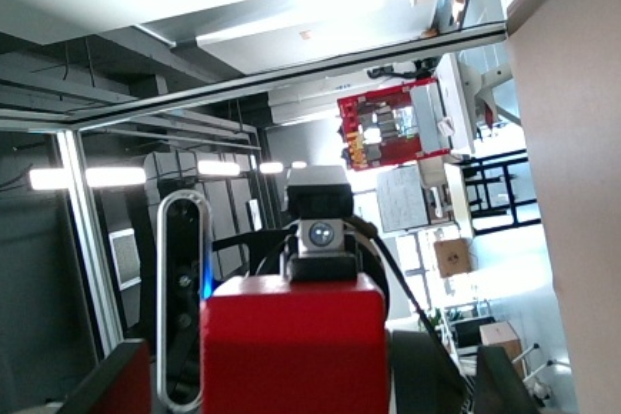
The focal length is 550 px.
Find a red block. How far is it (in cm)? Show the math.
Location: (296, 374)
Endpoints: (203, 379), (387, 379)
Span in the image = 387 - 203 = 184 px
Physical span ≈ 5.7 cm
Depth = focal length · physical span / span in the image = 550 · 5.7 / 184 = 17.0 cm
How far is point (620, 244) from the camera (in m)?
0.939
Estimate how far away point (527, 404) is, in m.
0.117
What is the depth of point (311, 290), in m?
0.177
